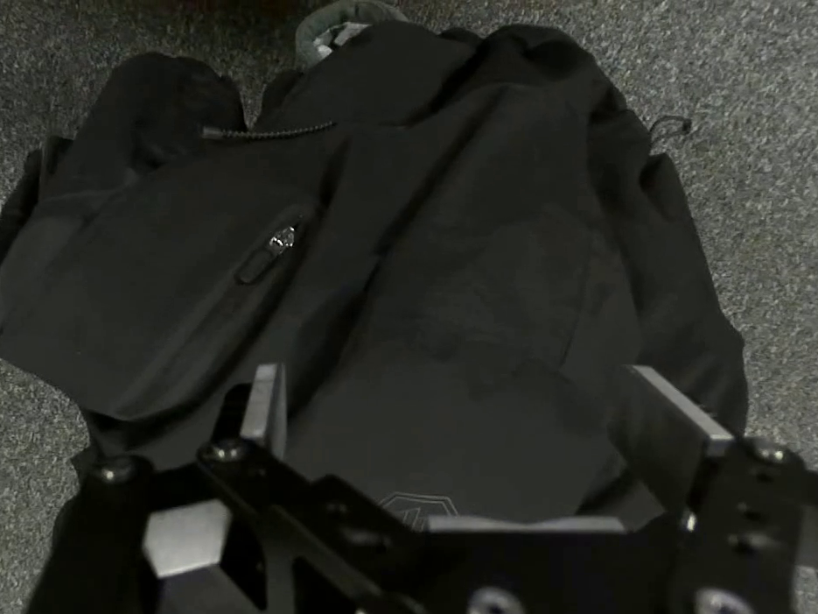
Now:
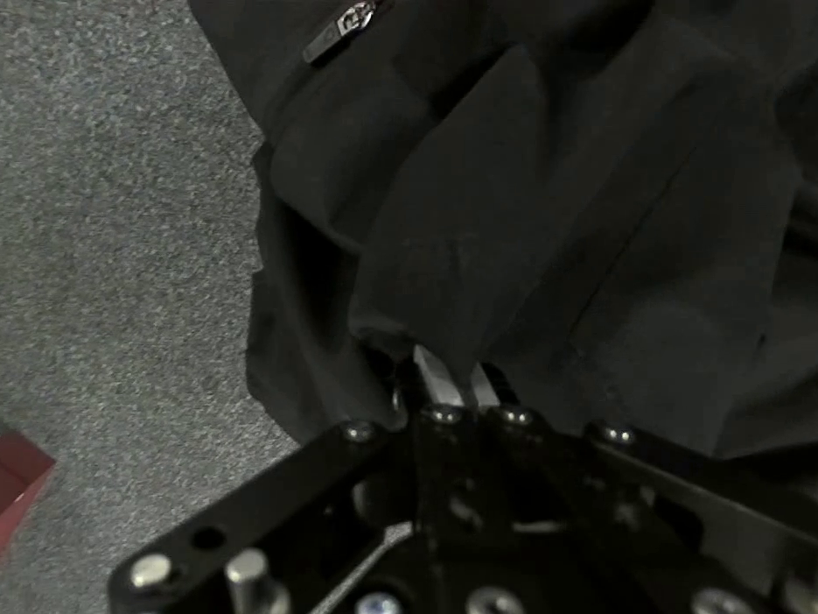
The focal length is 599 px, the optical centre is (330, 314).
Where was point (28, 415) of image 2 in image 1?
out of view
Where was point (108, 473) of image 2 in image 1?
out of view
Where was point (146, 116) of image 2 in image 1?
out of view
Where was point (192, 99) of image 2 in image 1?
out of view
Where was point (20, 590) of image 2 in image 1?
out of view
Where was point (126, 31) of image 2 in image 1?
out of view
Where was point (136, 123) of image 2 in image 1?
out of view
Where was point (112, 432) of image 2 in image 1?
out of view
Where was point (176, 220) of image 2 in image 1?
out of view
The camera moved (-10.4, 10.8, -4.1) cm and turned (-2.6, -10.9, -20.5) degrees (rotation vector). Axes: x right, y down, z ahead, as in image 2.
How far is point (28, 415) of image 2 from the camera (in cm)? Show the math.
Match in image 1: out of view, so can't triangulate
Depth by eye: about 168.0 cm
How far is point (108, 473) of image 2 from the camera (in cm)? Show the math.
Match in image 1: out of view, so can't triangulate
Depth by eye: about 169.6 cm
